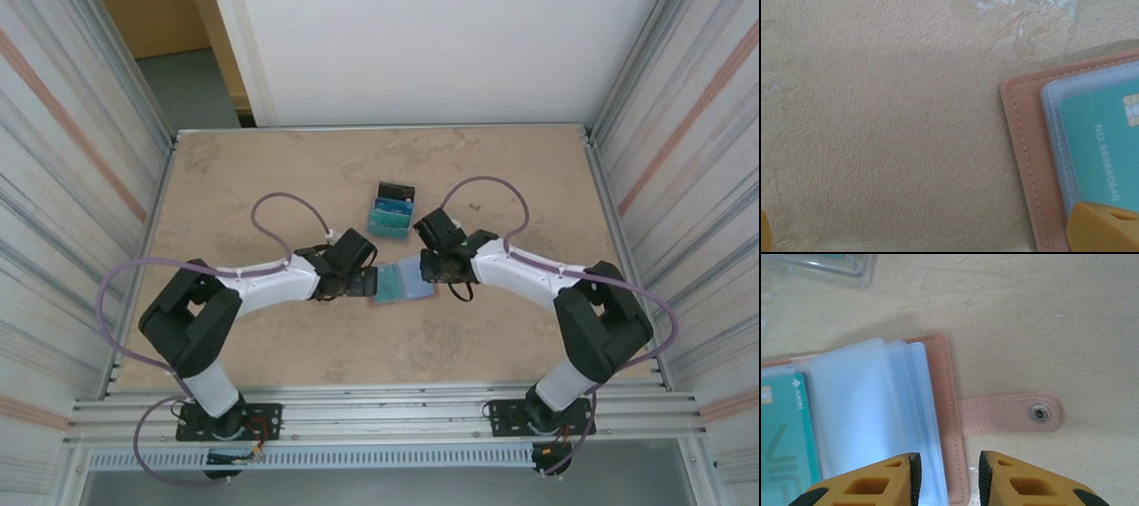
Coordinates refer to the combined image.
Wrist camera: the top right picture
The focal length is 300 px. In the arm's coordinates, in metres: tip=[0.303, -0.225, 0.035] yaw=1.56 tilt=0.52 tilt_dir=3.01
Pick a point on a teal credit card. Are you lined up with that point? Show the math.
Teal credit card: at (1109, 149)
Where the gripper would land: (912, 203)
Offset right in the picture ~ 0.069 m
Offset up in the picture ~ 0.021 m
Picture right, in the arm's axes = (cos(yaw), sin(yaw)) = (cos(1.56), sin(1.56)) = (0.011, 1.000)
Picture up, in the arm's axes = (-sin(yaw), cos(yaw)) = (-1.000, 0.011)
Move = offset right * picture right + offset up * picture up = 0.069 * (0.011, 1.000) + 0.021 * (-1.000, 0.011) = (-0.020, 0.069) m
New position = tip + move = (0.303, -0.225) + (-0.020, 0.069) = (0.283, -0.156) m
Length of the move = sqrt((-0.020)**2 + 0.069**2) = 0.072 m
Lined up (within 0.02 m)? 0.072 >= 0.02, so no
